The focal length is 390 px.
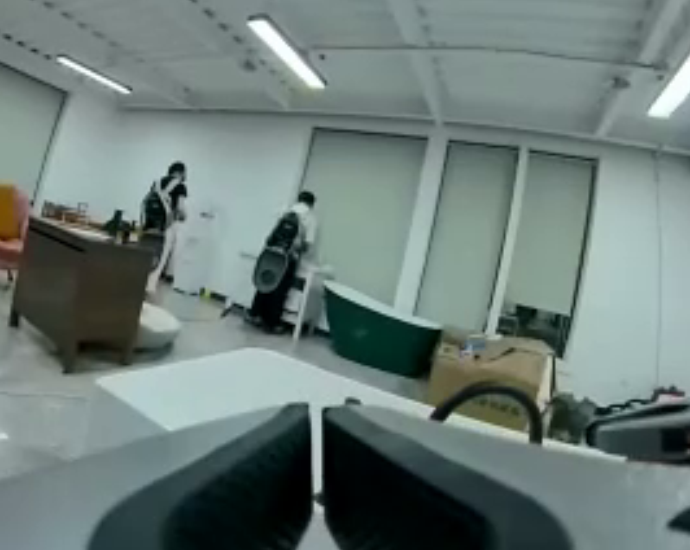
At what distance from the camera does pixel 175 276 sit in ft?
17.34

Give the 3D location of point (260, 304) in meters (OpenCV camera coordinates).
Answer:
(-0.940, 0.347, 4.325)

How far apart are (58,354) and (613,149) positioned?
536.0cm

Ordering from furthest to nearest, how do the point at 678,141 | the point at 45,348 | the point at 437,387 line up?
the point at 678,141, the point at 437,387, the point at 45,348

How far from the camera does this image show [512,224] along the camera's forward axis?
409.8 centimetres

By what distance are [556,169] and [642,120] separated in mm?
1058

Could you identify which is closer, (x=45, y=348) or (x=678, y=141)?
(x=45, y=348)

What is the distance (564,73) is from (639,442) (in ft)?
12.12

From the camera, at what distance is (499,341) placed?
3070 millimetres

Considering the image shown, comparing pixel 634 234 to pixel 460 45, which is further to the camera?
pixel 634 234

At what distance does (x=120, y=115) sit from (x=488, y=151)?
5.93m

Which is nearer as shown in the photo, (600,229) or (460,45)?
(460,45)

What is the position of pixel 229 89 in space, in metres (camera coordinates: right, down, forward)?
(-1.644, -2.636, 5.007)

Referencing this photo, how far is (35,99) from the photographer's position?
180.20 inches

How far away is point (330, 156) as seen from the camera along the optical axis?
4.94 metres

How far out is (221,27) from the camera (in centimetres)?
326.9

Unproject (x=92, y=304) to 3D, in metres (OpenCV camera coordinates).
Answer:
(-1.416, 0.203, 1.961)

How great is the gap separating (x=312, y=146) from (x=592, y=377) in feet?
14.27

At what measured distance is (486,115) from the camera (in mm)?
4008

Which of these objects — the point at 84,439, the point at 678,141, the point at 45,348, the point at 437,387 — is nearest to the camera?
the point at 84,439

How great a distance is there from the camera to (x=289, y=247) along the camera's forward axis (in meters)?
4.02

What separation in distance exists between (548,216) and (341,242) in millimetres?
2444

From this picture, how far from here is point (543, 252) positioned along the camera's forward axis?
4039 mm
